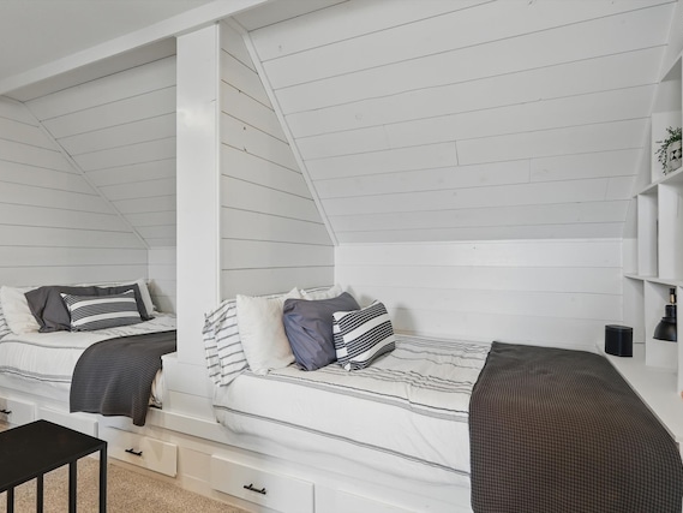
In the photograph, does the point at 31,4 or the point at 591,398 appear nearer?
the point at 591,398

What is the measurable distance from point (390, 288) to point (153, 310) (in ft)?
6.28

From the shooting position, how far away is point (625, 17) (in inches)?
61.7

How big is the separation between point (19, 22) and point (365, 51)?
1640 mm

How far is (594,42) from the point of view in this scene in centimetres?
164

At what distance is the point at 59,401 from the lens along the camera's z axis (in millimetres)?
2336

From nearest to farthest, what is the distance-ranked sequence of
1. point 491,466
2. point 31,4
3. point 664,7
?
point 491,466 → point 664,7 → point 31,4

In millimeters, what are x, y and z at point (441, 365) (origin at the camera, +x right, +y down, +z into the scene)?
(465, 509, 1913)

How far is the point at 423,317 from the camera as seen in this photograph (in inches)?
108

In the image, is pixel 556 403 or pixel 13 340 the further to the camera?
pixel 13 340

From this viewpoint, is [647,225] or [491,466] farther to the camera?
[647,225]

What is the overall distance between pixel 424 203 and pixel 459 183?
0.25 metres

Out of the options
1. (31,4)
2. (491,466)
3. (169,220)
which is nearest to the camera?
(491,466)

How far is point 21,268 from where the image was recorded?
278 centimetres

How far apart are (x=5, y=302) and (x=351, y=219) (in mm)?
2224

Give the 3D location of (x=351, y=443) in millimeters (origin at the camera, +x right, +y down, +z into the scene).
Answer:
(36, 685, 1504)

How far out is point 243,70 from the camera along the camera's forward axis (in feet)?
6.64

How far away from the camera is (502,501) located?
1219 mm

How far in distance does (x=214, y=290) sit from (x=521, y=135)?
163cm

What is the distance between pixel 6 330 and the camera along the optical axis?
254 centimetres

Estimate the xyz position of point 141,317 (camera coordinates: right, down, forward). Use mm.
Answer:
(-1436, 439, 2958)

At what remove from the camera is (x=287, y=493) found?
165 centimetres

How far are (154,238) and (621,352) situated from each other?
332 centimetres
